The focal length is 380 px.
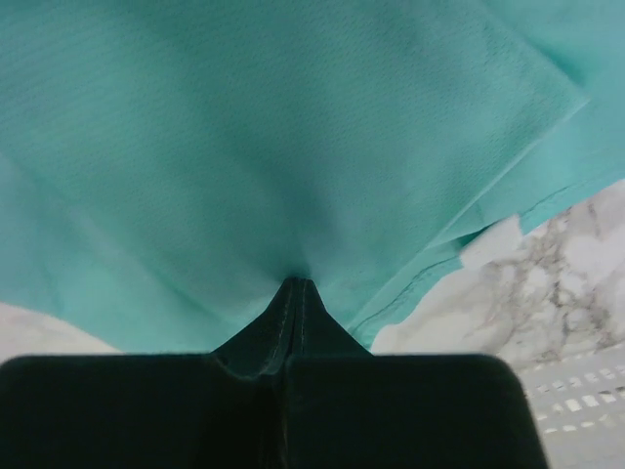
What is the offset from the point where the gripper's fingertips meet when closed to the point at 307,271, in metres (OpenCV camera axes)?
(0.003, -0.006, 0.000)

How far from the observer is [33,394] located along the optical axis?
32mm

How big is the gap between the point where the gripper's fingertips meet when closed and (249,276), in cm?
2.0

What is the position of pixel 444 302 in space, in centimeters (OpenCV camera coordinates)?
(6.5, 3.3, 19.3)

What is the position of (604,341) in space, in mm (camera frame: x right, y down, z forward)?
(200, 73, 262)

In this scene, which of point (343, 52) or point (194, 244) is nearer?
point (343, 52)

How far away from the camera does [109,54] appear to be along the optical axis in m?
0.09

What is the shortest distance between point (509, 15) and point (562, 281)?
15.1 cm

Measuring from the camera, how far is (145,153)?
0.11 m

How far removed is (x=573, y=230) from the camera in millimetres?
167

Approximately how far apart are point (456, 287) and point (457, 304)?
15 millimetres

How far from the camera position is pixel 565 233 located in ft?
0.55

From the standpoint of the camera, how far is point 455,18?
0.306 ft

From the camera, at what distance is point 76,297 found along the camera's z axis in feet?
0.48

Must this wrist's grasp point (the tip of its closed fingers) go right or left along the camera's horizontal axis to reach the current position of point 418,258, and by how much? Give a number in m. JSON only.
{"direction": "right", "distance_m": 0.047}

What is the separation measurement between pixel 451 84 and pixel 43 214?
0.417 ft

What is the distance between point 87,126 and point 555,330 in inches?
10.48

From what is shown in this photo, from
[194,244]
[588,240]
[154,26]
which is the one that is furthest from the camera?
[588,240]

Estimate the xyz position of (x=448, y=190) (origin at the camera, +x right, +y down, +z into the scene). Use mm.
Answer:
(45, -16, 129)

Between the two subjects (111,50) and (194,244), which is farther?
(194,244)

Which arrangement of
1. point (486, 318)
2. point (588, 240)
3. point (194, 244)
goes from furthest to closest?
point (486, 318), point (588, 240), point (194, 244)

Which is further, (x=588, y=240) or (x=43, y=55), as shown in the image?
(x=588, y=240)

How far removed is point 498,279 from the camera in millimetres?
186

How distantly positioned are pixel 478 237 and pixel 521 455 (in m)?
0.13

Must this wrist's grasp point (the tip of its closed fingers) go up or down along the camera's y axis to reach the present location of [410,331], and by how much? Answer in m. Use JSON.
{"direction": "down", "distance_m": 0.032}

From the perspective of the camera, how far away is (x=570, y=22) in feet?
0.32

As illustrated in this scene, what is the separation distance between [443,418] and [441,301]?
0.17 metres
